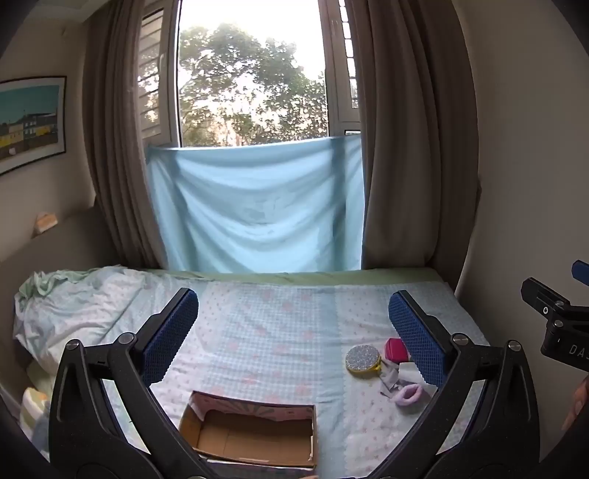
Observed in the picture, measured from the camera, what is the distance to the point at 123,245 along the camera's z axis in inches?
43.10

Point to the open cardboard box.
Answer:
(254,431)

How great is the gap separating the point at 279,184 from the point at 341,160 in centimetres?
33.5

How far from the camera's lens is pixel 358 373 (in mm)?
553

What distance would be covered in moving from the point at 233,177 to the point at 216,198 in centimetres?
15.5

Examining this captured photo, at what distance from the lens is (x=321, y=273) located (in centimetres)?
105.1

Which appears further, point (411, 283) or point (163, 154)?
point (163, 154)

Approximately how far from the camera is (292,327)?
75.9 centimetres

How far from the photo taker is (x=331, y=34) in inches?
33.94

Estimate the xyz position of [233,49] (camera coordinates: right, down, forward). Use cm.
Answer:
(-34.1, -98.6, 94.2)

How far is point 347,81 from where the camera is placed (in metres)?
0.952

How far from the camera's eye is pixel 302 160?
109.2 centimetres

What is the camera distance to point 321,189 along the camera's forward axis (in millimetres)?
1135

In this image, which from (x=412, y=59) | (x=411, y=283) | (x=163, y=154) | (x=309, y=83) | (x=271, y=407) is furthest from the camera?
(x=163, y=154)

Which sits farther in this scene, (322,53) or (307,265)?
(307,265)

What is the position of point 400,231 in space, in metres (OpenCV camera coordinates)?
(0.475, 0.021, 0.942)

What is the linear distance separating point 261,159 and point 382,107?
0.629m

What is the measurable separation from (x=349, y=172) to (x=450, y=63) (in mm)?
779
